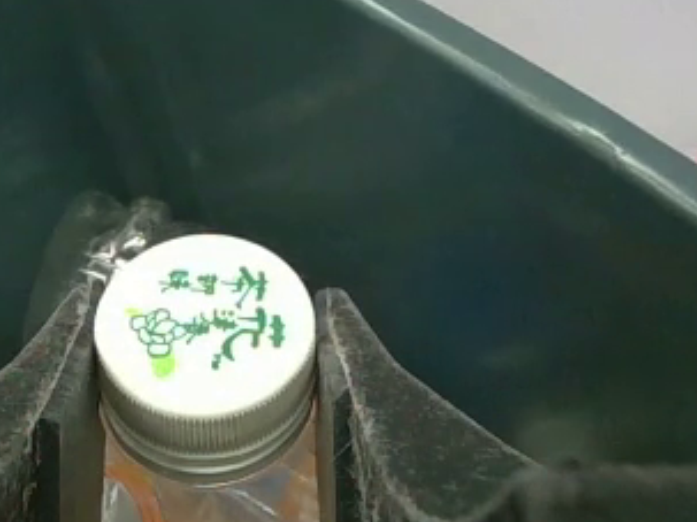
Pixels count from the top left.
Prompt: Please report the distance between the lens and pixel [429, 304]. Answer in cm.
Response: The depth is 28.7 cm.

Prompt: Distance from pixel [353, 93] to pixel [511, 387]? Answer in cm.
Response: 10.5 cm or so.

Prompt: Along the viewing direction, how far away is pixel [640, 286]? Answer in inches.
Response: Somewhere near 8.4 in.

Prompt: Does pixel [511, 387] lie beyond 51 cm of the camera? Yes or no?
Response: no

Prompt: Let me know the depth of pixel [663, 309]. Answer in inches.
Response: About 8.3 in from the camera.

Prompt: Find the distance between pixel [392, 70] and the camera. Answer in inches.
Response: Close to 8.9 in.

